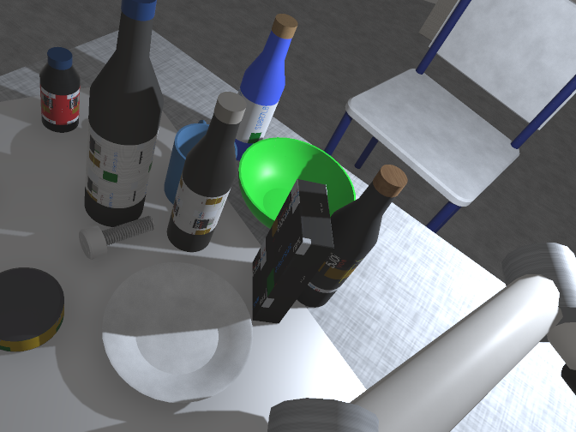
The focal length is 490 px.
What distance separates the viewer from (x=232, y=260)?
0.659 m

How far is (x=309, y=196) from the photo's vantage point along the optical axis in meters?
0.531

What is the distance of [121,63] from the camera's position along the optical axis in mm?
466

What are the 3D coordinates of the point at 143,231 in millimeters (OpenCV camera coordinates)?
(-183, 19, 615)

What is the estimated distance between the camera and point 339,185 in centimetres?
76.2

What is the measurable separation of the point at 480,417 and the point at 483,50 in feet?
3.863

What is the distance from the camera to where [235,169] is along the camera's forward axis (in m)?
0.558

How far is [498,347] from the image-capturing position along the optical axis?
1.252 feet

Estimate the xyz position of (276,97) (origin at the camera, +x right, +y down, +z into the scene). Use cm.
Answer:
(-1.7, -16.7, 69.7)

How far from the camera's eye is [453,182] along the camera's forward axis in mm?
1337

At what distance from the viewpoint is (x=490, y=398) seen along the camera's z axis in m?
0.669

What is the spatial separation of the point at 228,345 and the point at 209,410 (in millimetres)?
74

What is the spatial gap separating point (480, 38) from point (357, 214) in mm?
1185

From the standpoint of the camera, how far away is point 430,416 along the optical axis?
0.315 m

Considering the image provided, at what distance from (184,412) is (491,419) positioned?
0.395 m

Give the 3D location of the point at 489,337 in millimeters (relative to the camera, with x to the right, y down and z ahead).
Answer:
(152, 92, 385)

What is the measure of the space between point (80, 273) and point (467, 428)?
512 mm
